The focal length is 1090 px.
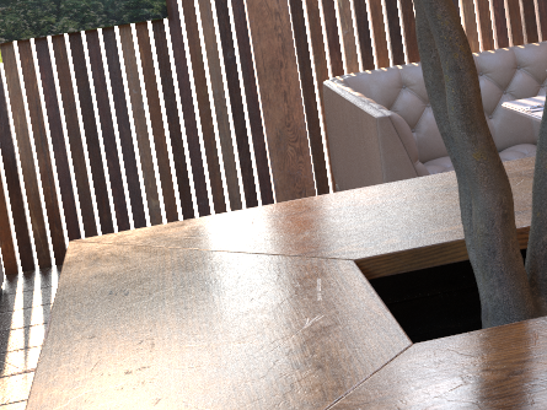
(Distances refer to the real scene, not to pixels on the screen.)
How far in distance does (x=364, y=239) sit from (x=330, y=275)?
24cm

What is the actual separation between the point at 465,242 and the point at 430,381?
2.36 feet

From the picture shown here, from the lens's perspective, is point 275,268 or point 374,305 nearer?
point 374,305

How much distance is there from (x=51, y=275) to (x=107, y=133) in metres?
0.87

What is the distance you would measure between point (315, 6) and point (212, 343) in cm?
468

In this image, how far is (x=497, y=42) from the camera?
21.7 ft

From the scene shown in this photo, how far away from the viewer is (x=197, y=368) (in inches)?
73.7

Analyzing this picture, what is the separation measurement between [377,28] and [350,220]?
4.05 m

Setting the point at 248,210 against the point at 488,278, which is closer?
the point at 488,278

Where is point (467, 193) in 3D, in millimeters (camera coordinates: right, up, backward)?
(375, 22, -2098)

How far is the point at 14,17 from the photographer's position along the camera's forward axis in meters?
6.17

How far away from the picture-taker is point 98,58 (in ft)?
20.8

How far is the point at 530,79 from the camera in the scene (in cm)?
642

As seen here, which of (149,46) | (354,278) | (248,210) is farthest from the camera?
(149,46)

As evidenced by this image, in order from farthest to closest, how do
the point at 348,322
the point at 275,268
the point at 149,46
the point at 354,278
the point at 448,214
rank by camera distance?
the point at 149,46
the point at 448,214
the point at 275,268
the point at 354,278
the point at 348,322

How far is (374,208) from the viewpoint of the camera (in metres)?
2.71

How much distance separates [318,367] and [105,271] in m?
0.88

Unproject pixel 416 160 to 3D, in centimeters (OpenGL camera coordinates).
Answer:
(64, 20, -491)

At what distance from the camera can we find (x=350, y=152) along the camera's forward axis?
560 cm

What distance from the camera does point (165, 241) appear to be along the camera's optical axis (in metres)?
2.72

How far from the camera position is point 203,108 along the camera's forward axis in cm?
648

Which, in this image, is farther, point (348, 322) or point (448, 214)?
point (448, 214)

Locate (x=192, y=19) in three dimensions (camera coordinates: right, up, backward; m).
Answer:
(-0.48, 1.09, -6.35)
